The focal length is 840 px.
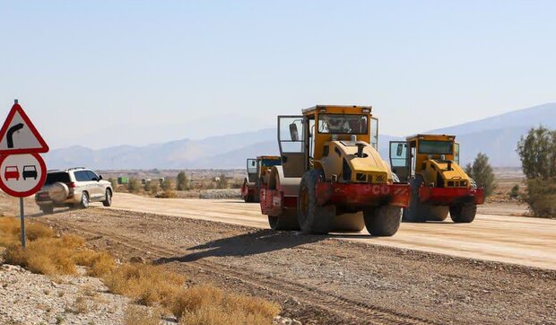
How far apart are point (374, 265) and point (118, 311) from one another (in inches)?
258

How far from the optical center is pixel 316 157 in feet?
74.1

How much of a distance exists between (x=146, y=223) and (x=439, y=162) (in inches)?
434

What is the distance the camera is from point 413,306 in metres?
12.2

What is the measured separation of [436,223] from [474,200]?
5.49 ft

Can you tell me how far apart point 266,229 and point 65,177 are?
1412cm

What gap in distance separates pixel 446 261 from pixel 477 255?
136 cm

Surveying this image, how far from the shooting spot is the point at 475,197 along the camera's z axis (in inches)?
1194

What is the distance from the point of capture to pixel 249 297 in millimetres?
12726

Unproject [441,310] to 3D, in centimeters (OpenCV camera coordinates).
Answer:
(230, 207, 1181)

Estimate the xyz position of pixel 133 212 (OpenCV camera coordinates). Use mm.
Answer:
(-6129, 2106, 35630)

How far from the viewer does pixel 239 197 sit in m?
71.4

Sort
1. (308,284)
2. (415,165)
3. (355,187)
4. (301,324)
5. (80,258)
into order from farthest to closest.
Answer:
(415,165) → (355,187) → (80,258) → (308,284) → (301,324)

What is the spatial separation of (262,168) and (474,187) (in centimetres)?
1987

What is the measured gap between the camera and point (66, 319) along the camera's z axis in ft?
32.9

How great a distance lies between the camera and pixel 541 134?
53954 millimetres

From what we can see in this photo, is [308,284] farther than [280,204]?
No

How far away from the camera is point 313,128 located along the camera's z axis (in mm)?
22674

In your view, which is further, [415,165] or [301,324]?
[415,165]

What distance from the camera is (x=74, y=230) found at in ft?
88.6

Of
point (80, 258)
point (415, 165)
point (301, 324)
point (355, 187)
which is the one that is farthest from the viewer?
point (415, 165)

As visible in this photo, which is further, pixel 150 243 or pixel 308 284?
pixel 150 243

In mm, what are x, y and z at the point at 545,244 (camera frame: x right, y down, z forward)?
(6446, 1976, 20205)
